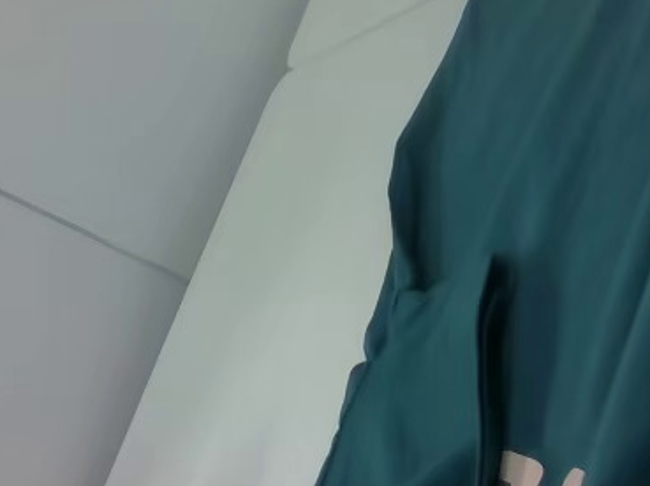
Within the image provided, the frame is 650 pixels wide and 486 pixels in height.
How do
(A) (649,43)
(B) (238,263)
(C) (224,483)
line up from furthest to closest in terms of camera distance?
(B) (238,263)
(C) (224,483)
(A) (649,43)

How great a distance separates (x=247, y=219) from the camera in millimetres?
883

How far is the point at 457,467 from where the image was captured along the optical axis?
451 millimetres

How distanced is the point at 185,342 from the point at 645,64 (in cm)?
51.0

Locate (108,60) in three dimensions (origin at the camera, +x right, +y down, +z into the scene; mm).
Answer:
(-196, -166, 957)

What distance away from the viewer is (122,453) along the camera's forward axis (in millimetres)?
909

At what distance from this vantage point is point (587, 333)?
437 mm

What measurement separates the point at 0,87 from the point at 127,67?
0.377 ft

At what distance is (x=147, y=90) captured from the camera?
3.189ft

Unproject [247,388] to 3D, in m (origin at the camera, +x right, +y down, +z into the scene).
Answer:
(-0.053, 0.100, 0.729)

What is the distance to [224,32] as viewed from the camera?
3.284 feet

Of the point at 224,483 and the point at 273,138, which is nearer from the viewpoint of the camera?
the point at 224,483

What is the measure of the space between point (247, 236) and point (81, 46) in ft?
0.804

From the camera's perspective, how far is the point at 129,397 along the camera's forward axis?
0.966m

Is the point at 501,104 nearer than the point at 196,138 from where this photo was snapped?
Yes

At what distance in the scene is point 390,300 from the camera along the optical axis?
57.3cm

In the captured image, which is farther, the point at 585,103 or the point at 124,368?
the point at 124,368

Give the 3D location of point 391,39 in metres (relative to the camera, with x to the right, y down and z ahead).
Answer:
(0.049, -0.149, 0.780)

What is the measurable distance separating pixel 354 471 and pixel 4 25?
22.64 inches

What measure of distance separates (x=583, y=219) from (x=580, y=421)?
3.90 inches

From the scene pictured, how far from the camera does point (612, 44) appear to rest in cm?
50.9

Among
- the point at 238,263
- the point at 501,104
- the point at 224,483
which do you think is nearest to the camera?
the point at 501,104

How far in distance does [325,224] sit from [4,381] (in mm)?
362
